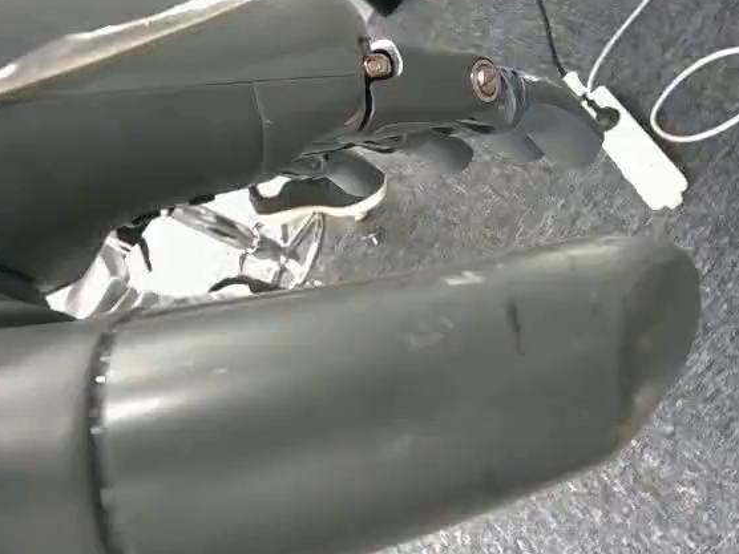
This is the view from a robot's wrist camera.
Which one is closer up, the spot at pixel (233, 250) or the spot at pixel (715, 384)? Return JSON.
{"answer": "spot at pixel (715, 384)"}

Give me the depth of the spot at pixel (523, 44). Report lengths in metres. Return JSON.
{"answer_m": 0.890}

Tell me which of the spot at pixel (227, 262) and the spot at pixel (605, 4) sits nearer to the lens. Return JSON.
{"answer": "spot at pixel (605, 4)"}

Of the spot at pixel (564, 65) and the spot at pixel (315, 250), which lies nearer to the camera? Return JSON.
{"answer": "spot at pixel (564, 65)"}

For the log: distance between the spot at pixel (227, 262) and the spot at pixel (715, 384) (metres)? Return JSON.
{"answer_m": 0.820}

